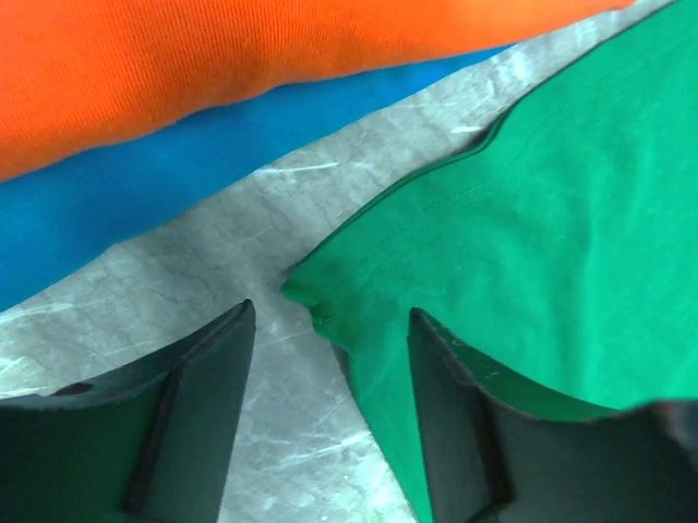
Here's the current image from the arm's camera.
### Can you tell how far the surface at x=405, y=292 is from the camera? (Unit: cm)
It's about 18 centimeters away.

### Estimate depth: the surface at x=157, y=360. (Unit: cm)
Estimated at 9 centimeters.

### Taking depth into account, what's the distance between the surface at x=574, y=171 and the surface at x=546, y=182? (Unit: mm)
Around 16 millimeters.

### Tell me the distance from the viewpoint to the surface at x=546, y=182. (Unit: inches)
The surface at x=546, y=182 sits about 7 inches away.

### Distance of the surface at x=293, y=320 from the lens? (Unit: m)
It's about 0.17 meters away.

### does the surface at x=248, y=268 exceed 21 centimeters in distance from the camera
no

